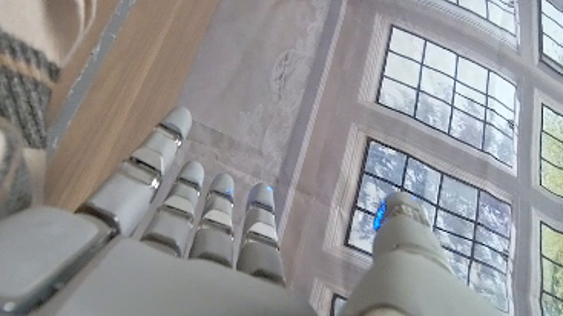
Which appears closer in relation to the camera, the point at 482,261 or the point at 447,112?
the point at 482,261

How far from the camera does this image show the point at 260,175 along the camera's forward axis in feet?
1.63

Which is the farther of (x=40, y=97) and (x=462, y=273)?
(x=462, y=273)

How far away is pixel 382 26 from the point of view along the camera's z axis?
26.39 inches

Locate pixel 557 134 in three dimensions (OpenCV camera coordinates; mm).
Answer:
(527, -39, 724)

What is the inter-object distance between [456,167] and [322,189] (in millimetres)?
240

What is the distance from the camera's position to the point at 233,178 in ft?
1.60

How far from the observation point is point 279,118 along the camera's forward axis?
54.1 cm

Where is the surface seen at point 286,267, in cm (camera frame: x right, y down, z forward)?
(0.5, 13.8, 45.8)

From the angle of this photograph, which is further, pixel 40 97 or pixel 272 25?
pixel 272 25

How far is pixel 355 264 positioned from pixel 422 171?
0.622 ft

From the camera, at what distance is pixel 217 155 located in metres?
0.50

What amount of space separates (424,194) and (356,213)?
0.401 ft

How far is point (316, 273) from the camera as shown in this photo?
0.47 metres

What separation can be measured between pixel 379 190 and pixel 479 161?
0.20 meters

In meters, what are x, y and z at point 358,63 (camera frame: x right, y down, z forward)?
(0.129, -0.149, 0.619)

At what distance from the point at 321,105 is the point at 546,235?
43.6 cm

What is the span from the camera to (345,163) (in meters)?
0.54

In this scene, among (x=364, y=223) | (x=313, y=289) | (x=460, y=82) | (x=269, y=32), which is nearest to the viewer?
(x=313, y=289)

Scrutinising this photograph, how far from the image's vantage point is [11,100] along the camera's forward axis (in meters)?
0.13

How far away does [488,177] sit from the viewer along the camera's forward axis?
0.61 m

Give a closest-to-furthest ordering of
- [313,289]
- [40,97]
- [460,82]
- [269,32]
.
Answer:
[40,97] → [313,289] → [269,32] → [460,82]

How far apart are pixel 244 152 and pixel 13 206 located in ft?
1.35
